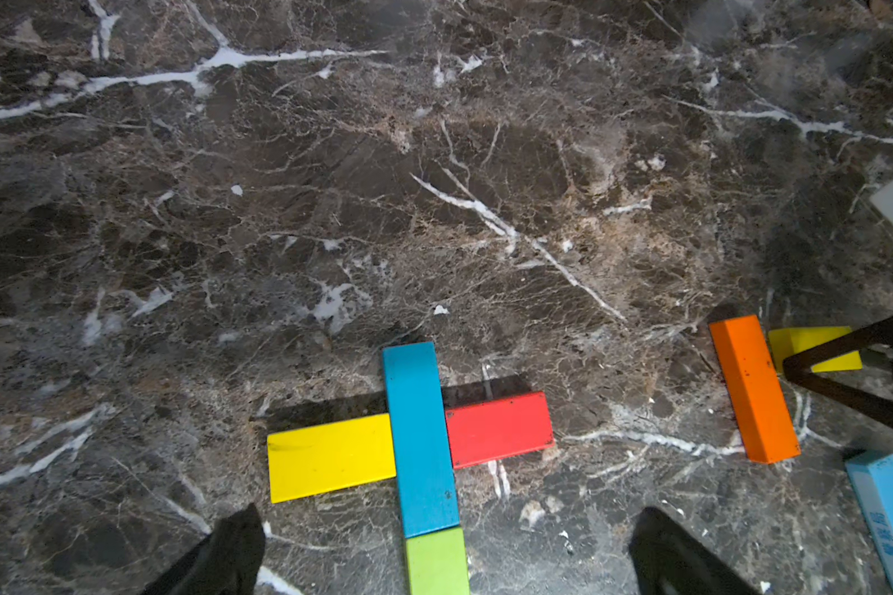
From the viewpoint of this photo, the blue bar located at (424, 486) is 19.4 centimeters away.
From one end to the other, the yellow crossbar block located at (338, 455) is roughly 5.9 centimeters.
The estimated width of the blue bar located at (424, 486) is 2.8 centimeters.
